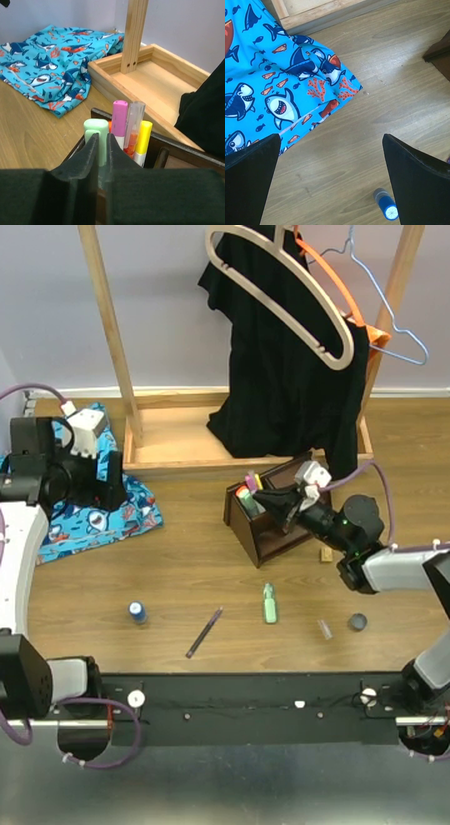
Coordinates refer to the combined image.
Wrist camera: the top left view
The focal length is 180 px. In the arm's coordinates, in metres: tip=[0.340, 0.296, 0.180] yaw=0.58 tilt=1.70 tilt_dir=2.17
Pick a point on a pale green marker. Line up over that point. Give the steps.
Pale green marker: pixel (95, 126)
Going straight down, the gripper lands at: (102, 141)
Gap right in the image ≈ -0.006 m
Gap up in the image ≈ 0.012 m
Image right, in the arm's axes = (cos(yaw), sin(yaw)) = (cos(0.58), sin(0.58)) = (0.836, 0.548)
Image up, in the arm's axes = (-sin(yaw), cos(yaw)) = (-0.548, 0.836)
Move = gap right × image right + gap up × image up = -0.006 × (0.836, 0.548) + 0.012 × (-0.548, 0.836) = (-0.012, 0.007) m
Target = tip + move = (0.340, 0.296) + (-0.012, 0.007) = (0.328, 0.303) m
Distance to move = √((-0.012)² + 0.007²) = 0.014 m
Already lined up (within 0.02 m)? 0.014 < 0.02, so yes
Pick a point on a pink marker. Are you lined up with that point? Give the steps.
Pink marker: pixel (120, 115)
Going straight down, the gripper lands at: (102, 141)
Gap right in the image ≈ 0.013 m
Gap up in the image ≈ 0.014 m
Image right, in the arm's axes = (cos(yaw), sin(yaw)) = (cos(0.58), sin(0.58)) = (0.836, 0.548)
Image up, in the arm's axes = (-sin(yaw), cos(yaw)) = (-0.548, 0.836)
Move = gap right × image right + gap up × image up = 0.013 × (0.836, 0.548) + 0.014 × (-0.548, 0.836) = (0.003, 0.019) m
Target = tip + move = (0.340, 0.296) + (0.003, 0.019) = (0.343, 0.315) m
Distance to move = √(0.003² + 0.019²) = 0.019 m
Lined up (within 0.02 m)? 0.019 < 0.02, so yes
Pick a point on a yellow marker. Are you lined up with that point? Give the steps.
Yellow marker: pixel (144, 133)
Going straight down, the gripper lands at: (102, 141)
Gap right in the image ≈ 0.038 m
Gap up in the image ≈ 0.014 m
Image right, in the arm's axes = (cos(yaw), sin(yaw)) = (cos(0.58), sin(0.58)) = (0.836, 0.548)
Image up, in the arm's axes = (-sin(yaw), cos(yaw)) = (-0.548, 0.836)
Move = gap right × image right + gap up × image up = 0.038 × (0.836, 0.548) + 0.014 × (-0.548, 0.836) = (0.024, 0.033) m
Target = tip + move = (0.340, 0.296) + (0.024, 0.033) = (0.364, 0.329) m
Distance to move = √(0.024² + 0.033²) = 0.041 m
Lined up (within 0.02 m)? 0.041 ≥ 0.02, so no
